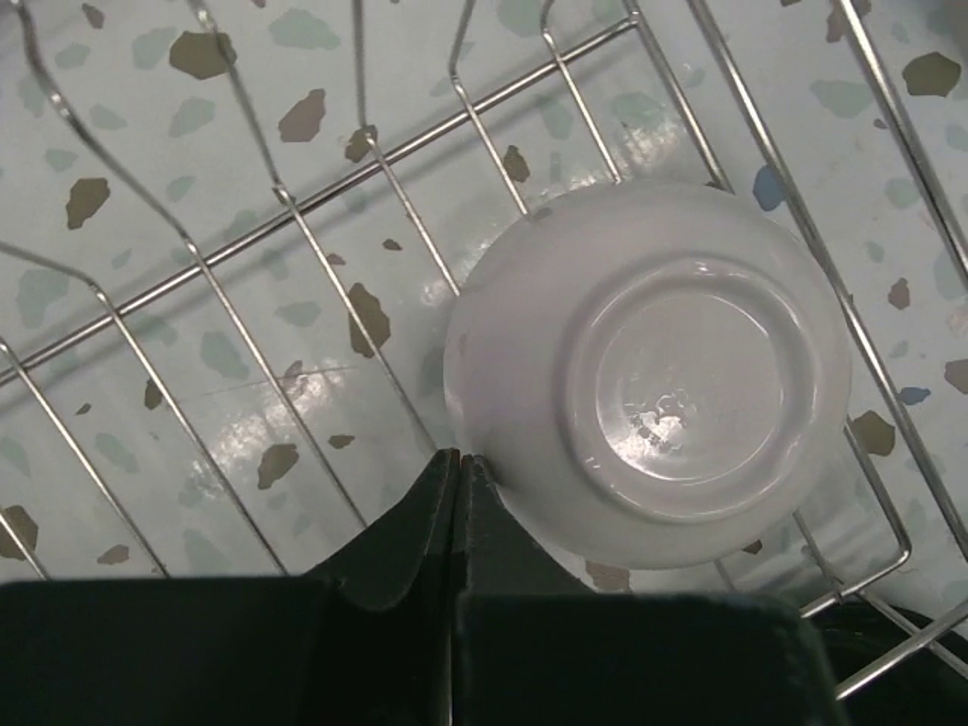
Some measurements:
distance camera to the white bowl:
12.3 cm
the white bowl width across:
9.5 cm
